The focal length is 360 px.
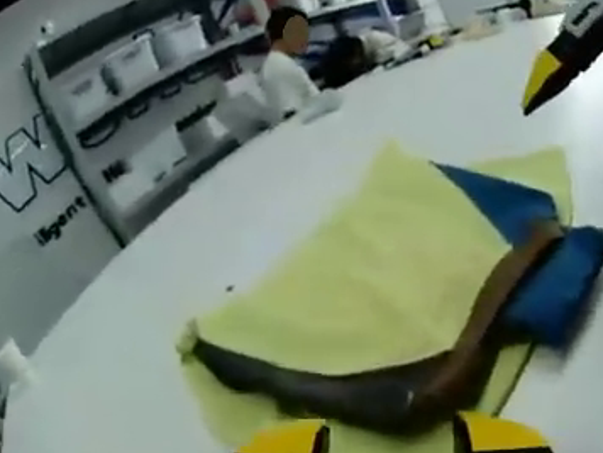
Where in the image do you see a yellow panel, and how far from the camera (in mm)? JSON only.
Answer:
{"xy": [363, 265], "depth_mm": 269}

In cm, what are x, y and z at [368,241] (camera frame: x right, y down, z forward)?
(5.4, 1.2, 28.7)

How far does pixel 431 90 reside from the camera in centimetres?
66.4

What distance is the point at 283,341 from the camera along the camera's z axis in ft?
0.71

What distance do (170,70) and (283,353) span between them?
207.2cm

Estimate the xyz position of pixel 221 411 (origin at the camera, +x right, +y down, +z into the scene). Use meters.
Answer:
(-0.061, 0.122, 0.219)

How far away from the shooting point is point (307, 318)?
0.23 meters

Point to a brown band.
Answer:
[422, 382]

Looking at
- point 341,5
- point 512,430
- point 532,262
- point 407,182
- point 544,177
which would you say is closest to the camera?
point 512,430

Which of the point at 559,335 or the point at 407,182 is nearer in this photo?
the point at 559,335

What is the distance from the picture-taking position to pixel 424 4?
3760 mm

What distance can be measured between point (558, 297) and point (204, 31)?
3.12 meters

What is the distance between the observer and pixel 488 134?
373mm

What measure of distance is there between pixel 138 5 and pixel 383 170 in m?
2.33

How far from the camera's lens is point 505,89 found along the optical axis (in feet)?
1.62

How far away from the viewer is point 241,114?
221.8 centimetres

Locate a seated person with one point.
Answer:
(287, 53)

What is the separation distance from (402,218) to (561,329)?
0.17 metres

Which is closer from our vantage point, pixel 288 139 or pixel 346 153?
pixel 346 153

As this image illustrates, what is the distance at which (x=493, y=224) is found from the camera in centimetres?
22.4
